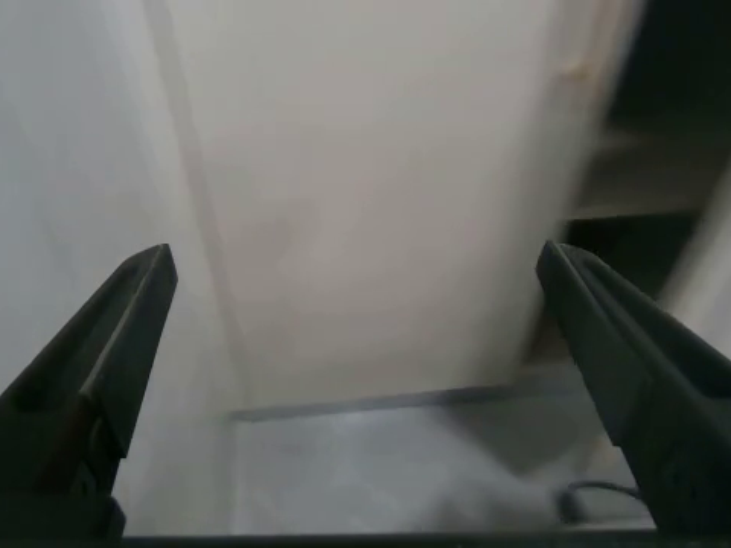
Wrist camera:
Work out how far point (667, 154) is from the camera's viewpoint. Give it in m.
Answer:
about 0.543 m
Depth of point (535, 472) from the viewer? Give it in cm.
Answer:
about 79.2 cm
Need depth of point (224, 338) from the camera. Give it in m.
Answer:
about 0.627 m
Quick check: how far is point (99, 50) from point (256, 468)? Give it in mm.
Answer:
about 651 mm
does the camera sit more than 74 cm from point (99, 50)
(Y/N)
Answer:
N
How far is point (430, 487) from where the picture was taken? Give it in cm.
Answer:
about 76.7 cm
